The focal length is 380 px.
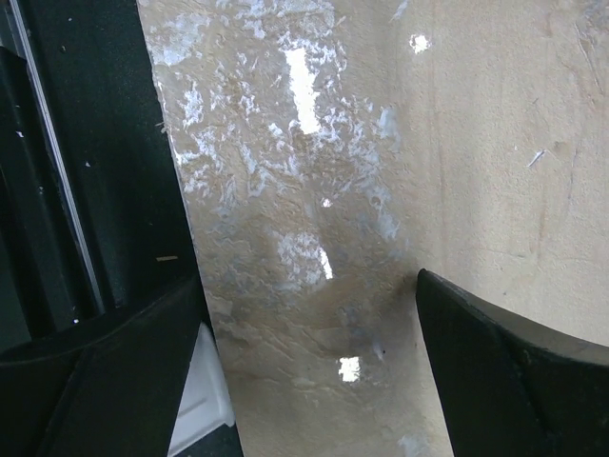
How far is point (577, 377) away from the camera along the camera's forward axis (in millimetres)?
58

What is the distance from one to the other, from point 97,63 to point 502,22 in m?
0.15

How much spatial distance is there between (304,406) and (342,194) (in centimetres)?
8.5

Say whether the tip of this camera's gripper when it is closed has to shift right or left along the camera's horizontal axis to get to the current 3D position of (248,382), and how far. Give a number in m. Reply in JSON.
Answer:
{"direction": "left", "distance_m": 0.023}

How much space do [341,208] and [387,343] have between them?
0.192 feet

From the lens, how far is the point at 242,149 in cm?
13.2

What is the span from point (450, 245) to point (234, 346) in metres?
0.09

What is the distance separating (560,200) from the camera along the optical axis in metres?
0.16

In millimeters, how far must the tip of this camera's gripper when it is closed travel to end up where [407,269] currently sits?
40

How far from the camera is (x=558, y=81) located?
0.15 meters

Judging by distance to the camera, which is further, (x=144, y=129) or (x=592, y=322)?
(x=592, y=322)

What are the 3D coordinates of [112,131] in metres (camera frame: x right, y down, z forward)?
(-0.072, -0.037, 0.135)

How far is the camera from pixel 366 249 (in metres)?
0.15

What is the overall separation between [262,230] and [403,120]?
0.07 m

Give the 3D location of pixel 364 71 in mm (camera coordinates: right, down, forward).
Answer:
(19, -60, 137)

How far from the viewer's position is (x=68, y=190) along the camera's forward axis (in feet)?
0.45

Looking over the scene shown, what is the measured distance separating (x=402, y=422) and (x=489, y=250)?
82mm

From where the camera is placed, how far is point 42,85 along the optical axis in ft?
0.43

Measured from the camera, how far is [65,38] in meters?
0.13

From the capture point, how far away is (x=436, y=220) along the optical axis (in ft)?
0.49

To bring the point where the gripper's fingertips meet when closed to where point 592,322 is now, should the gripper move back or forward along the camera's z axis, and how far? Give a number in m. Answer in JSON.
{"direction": "forward", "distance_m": 0.022}

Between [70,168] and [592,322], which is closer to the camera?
[70,168]

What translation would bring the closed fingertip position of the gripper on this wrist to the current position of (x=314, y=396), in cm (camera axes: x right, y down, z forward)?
(0.2, 4.7, 0.0)

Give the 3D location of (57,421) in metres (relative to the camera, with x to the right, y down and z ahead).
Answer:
(-0.045, 0.033, 0.065)
